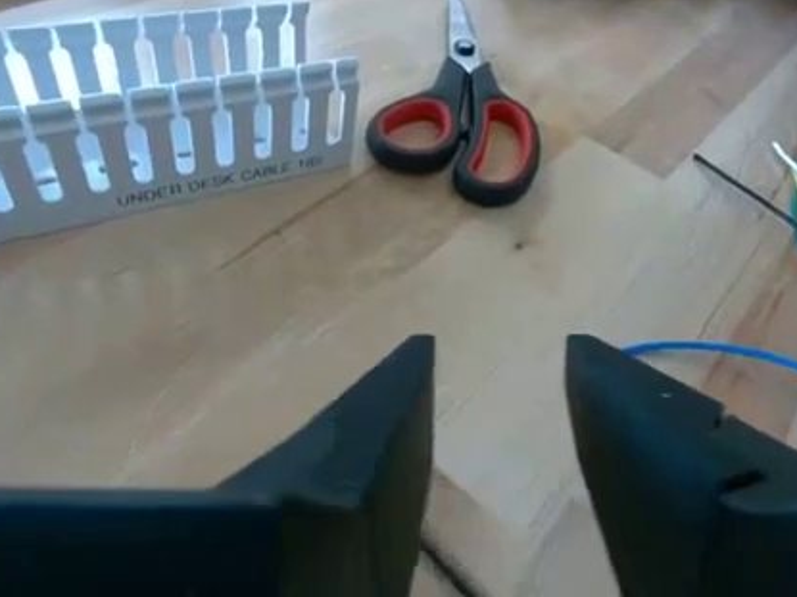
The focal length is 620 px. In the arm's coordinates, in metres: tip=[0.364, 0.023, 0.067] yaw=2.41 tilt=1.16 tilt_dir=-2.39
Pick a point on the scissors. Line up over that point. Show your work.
Scissors: pixel (463, 104)
Going straight down, the gripper lands at: (423, 536)
Gap right in the image ~ 0.012 m
Gap up in the image ~ 0.196 m
Image right, in the arm's axes = (cos(yaw), sin(yaw)) = (cos(2.41), sin(2.41)) = (-0.744, 0.668)
Image up, in the arm's axes = (-sin(yaw), cos(yaw)) = (-0.668, -0.744)
Move = gap right * image right + gap up * image up = 0.012 * (-0.744, 0.668) + 0.196 * (-0.668, -0.744) = (-0.140, -0.138) m
Target = tip + move = (0.364, 0.023) + (-0.140, -0.138) = (0.224, -0.115) m
Distance to move = sqrt((-0.140)**2 + (-0.138)**2) = 0.197 m
Lined up already (within 0.02 m)? 0.197 >= 0.02, so no
